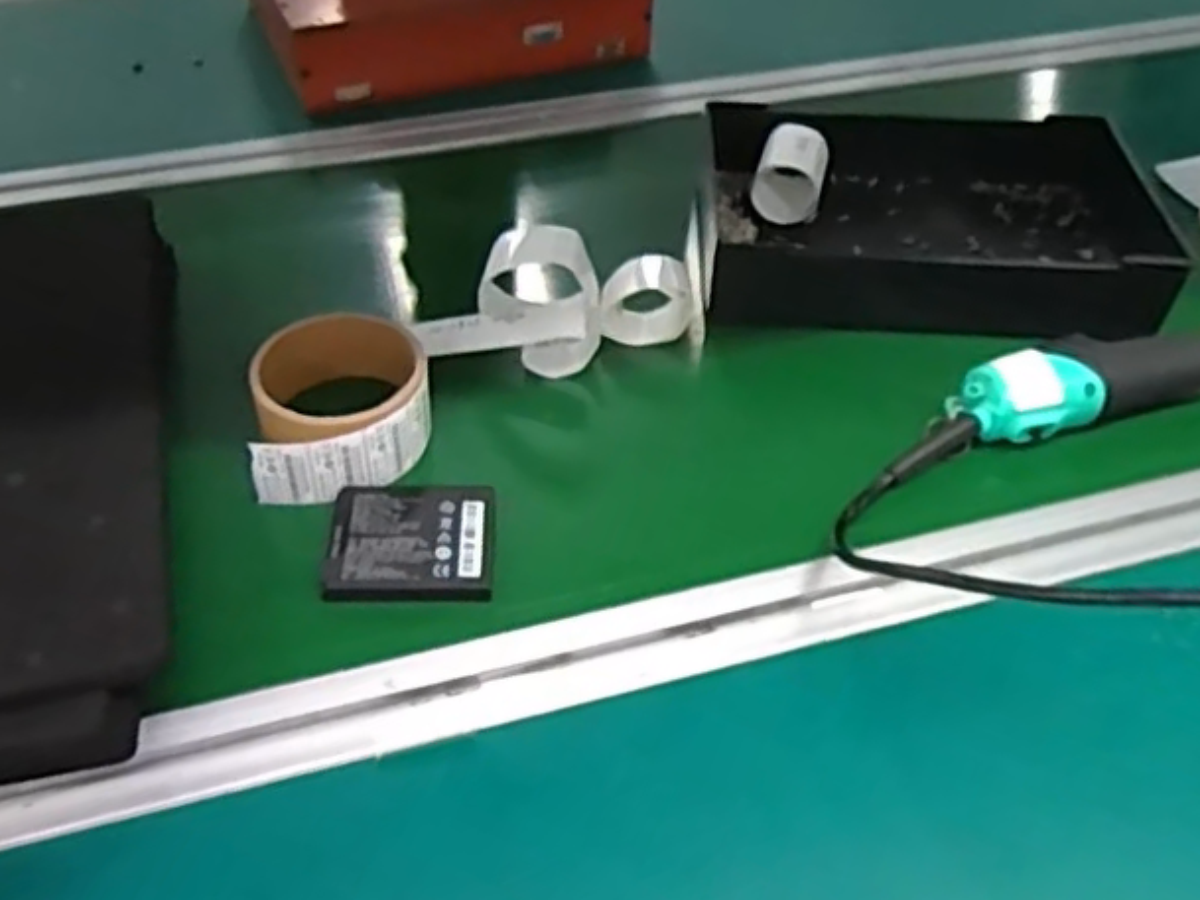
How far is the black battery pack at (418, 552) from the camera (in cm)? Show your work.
Edge pixels: (326, 547), (493, 546)
Actual size ≈ 7.7 cm
Apparent size = √((493 - 326)² + (547 - 546)²) = 167 px
Focal length ≈ 1100 px
Depth = focal length · actual size / apparent size = 1100 · 7.7 / 167 = 50.7 cm
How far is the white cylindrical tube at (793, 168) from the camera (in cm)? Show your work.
Edge pixels: (802, 123), (774, 227)
Actual size ≈ 6.8 cm
Apparent size = √((802 - 774)² + (227 - 123)²) = 108 px
Depth = focal length · actual size / apparent size = 1100 · 6.8 / 108 = 69.3 cm
